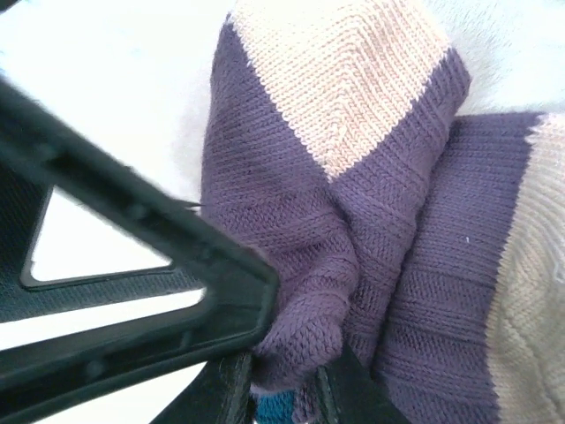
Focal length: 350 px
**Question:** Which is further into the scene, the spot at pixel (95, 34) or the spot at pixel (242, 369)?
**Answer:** the spot at pixel (95, 34)

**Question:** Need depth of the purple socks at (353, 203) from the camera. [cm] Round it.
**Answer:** 9 cm

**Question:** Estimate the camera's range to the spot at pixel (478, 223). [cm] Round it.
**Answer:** 9 cm

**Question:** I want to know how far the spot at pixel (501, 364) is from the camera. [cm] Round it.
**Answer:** 9 cm

